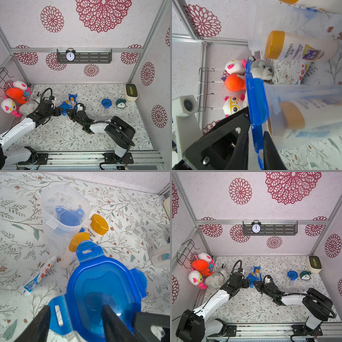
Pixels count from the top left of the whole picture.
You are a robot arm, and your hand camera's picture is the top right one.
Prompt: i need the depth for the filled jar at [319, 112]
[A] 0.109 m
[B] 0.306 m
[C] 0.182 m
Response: A

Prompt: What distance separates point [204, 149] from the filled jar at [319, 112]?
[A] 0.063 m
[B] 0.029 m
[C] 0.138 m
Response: C

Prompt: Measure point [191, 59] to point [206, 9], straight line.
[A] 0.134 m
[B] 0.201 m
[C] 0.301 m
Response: C

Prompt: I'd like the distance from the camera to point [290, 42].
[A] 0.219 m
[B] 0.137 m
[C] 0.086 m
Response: B

